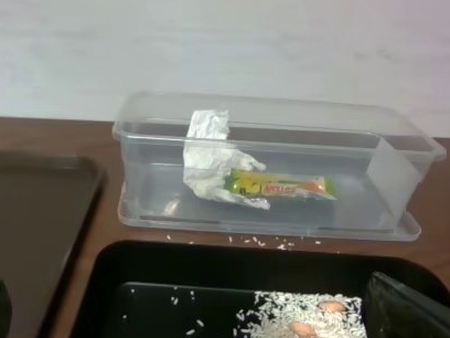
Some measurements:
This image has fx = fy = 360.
(1) How far does the black tray near (222, 272) sit from the gripper fingertips? I need it in centimeters. No need to be exact. Leave out the unit.
Solution: 22
